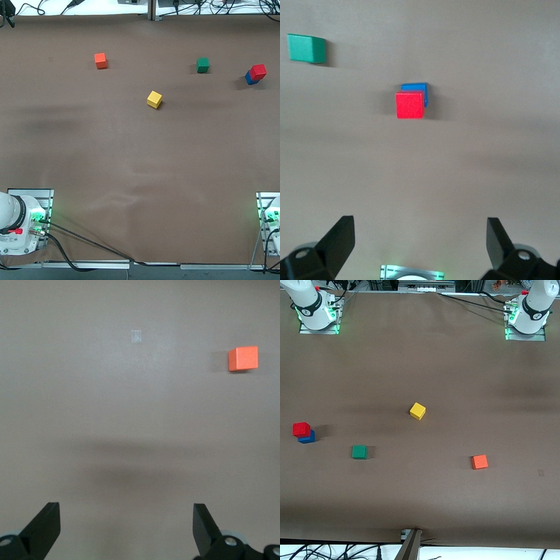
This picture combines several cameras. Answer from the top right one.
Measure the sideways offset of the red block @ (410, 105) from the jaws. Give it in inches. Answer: Approximately 1.5 in left.
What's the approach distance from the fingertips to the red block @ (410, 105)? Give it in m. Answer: 0.275 m more.
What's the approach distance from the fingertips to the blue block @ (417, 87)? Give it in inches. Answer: 12.6 in forward.
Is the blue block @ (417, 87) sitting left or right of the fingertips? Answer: I'm going with left.
